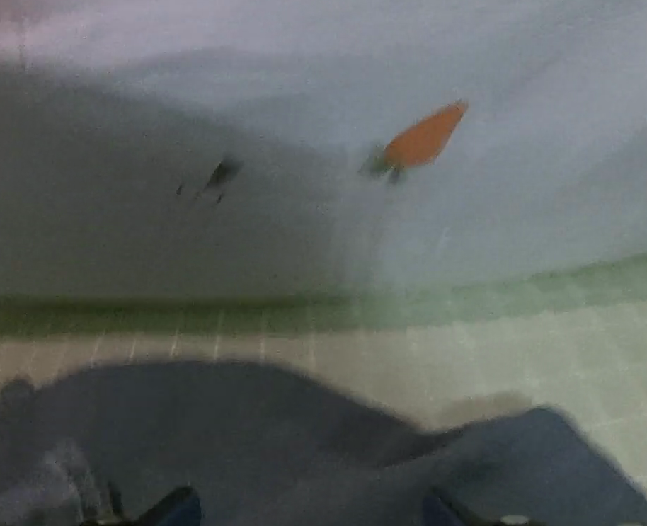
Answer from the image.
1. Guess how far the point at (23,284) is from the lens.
About 45 cm
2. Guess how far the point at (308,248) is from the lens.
About 42 cm
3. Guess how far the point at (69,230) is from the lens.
About 39 cm
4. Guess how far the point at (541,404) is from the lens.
About 33 cm
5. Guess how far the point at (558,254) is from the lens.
About 45 cm
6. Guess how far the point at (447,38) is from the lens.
About 31 cm
